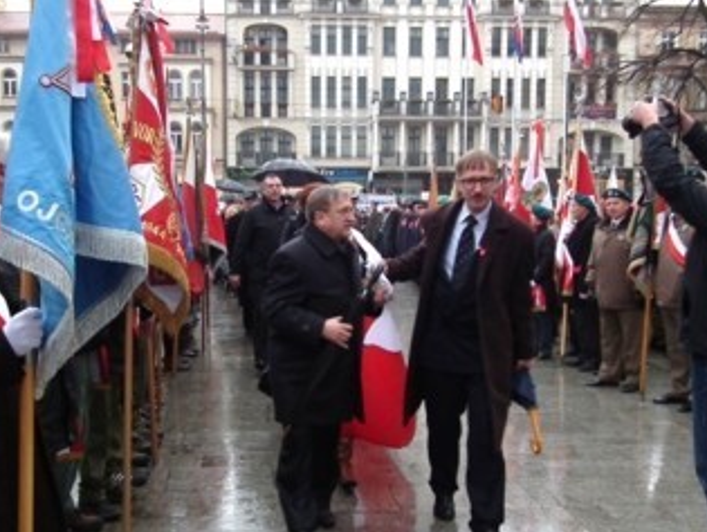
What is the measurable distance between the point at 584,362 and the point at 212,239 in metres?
4.86

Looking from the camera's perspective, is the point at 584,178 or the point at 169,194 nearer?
the point at 169,194

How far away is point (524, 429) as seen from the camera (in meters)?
8.08

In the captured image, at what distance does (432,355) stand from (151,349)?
248 cm

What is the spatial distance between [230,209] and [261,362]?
1320 centimetres

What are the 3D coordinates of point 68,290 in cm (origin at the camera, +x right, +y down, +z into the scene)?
(-92, 8, 294)

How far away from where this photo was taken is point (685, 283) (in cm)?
470

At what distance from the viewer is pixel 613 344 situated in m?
10.4

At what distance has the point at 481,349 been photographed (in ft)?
16.6

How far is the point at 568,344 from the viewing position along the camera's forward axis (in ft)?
41.2

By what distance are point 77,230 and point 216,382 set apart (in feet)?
22.5

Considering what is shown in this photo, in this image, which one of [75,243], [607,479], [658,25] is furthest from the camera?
[658,25]

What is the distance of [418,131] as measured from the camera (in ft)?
215

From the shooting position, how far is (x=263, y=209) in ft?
33.2

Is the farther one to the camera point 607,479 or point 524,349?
point 607,479

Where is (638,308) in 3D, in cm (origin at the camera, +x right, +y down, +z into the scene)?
(309, 47, 1015)

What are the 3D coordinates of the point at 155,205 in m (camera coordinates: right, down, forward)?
(-1.18, -0.36, 5.45)

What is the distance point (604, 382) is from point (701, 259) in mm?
6154

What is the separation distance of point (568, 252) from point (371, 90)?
5516 cm

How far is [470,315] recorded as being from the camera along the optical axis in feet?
16.9

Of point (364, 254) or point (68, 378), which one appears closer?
point (68, 378)

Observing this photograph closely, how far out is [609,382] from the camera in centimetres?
1039

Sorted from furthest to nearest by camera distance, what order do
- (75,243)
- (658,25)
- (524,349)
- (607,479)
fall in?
(658,25) > (607,479) > (524,349) > (75,243)
